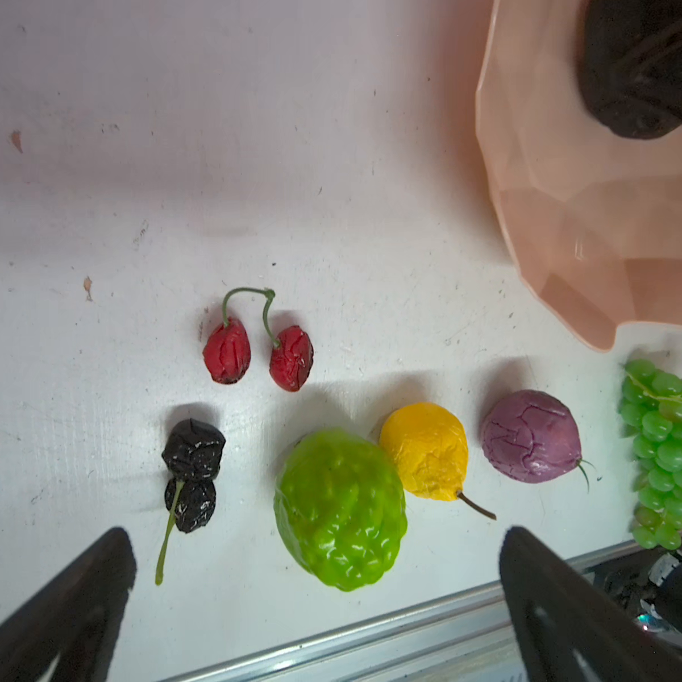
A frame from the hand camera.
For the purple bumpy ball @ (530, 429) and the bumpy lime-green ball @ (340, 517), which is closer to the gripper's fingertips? bumpy lime-green ball
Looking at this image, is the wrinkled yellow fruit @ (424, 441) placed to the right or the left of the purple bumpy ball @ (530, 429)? left
